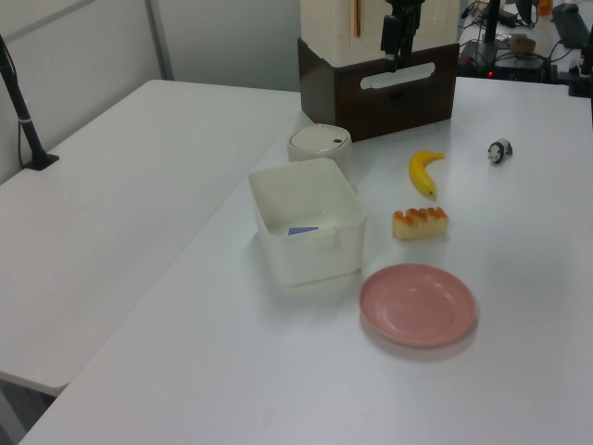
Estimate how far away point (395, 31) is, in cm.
98.0
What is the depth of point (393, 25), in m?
0.977
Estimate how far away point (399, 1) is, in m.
0.981
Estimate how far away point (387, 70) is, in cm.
104.9
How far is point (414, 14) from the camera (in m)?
1.027
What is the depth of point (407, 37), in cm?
109.3
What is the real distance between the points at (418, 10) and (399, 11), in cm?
9.9
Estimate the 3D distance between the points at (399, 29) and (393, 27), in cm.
4.1
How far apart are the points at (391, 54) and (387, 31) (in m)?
0.046
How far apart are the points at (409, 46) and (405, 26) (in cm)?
9.5
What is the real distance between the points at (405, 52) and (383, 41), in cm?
13.0
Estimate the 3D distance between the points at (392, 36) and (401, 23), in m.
0.038
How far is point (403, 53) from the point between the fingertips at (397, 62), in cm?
4.4
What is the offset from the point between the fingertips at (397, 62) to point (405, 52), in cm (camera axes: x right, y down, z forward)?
2.0, -2.8, 2.8
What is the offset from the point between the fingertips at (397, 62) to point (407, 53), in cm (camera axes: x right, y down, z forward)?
2.3, -2.6, 2.7
